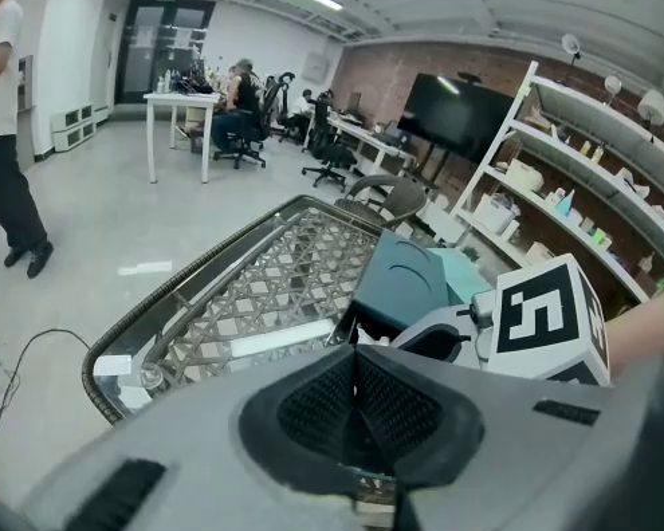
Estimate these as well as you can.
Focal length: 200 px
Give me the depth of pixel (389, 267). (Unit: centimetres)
32.6cm.
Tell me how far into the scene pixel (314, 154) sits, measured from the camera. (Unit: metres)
2.356m.
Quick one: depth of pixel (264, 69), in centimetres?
336.2cm.
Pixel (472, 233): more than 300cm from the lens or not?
No.
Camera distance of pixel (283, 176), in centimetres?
242.3cm.
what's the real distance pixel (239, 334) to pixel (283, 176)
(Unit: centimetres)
253.8cm.
